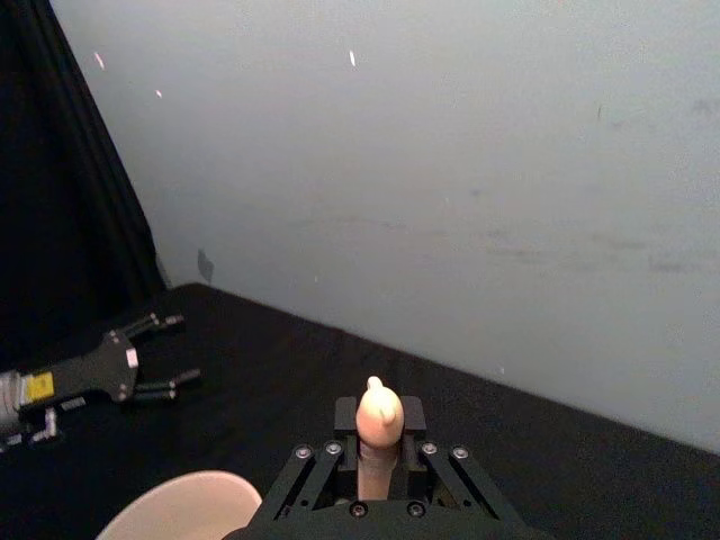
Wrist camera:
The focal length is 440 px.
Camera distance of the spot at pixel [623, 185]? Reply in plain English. Approximately 34.1cm.
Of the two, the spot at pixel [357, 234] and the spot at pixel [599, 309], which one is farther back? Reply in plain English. The spot at pixel [357, 234] is further.
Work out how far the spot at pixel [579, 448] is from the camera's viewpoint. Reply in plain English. Roughly 40.1cm from the viewpoint.
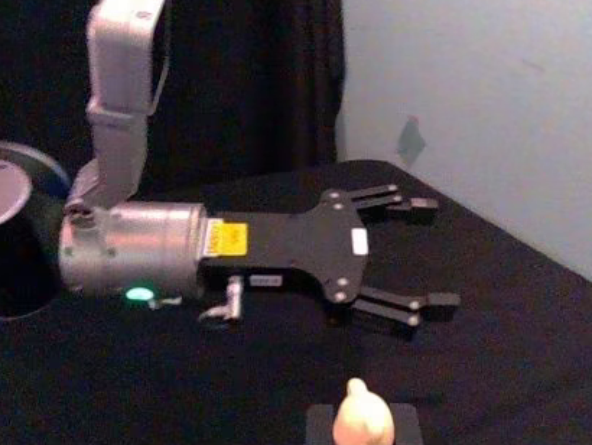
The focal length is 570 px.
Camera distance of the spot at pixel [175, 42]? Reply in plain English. Approximately 87.9cm.
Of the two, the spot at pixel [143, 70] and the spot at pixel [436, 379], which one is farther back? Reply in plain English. The spot at pixel [436, 379] is further.
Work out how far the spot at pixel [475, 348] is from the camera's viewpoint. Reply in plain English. Roughly 44.8cm from the viewpoint.
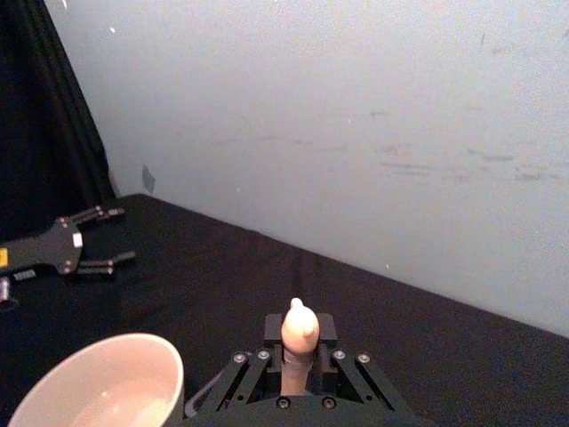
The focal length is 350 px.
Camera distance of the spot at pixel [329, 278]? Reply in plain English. Approximately 48.6cm.
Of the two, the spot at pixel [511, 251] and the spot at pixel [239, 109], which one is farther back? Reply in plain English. The spot at pixel [239, 109] is further.
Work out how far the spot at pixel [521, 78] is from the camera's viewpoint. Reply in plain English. Roughly 29.9cm from the viewpoint.
